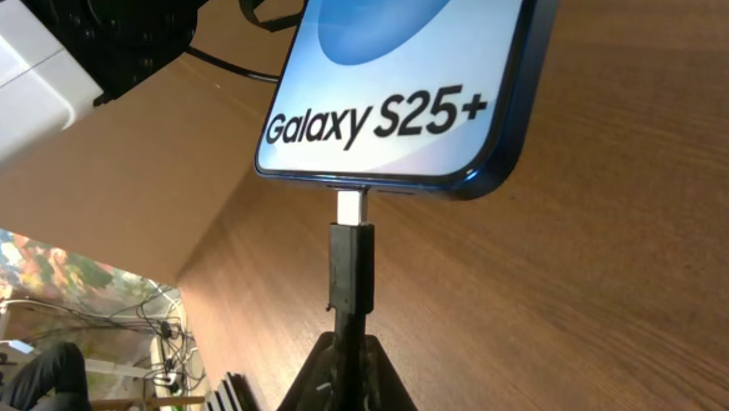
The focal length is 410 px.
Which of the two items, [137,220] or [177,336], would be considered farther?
[177,336]

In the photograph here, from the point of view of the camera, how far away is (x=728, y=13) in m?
0.359

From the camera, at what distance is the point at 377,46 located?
87 millimetres

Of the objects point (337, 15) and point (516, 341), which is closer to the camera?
point (337, 15)

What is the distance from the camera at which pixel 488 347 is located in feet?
1.201

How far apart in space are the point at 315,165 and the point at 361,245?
0.067ft

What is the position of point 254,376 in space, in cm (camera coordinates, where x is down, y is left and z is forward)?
(23.4, 15.1, 54.9)

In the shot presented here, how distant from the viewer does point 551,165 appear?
1.324ft

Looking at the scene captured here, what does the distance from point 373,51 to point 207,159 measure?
76.3cm

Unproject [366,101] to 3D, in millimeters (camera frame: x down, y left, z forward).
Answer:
(-21, 0, 84)

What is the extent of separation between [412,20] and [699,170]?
1.138 ft

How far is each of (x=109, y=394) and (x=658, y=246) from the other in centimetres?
243.5

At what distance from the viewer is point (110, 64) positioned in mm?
186

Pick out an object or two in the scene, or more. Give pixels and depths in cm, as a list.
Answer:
- charger (352, 267): 8.3 cm
- phone (395, 68): 8.2 cm

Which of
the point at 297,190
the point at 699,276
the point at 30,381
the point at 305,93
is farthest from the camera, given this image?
the point at 30,381

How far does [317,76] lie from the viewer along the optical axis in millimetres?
98

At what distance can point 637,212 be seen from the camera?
336 millimetres

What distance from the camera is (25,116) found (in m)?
0.177
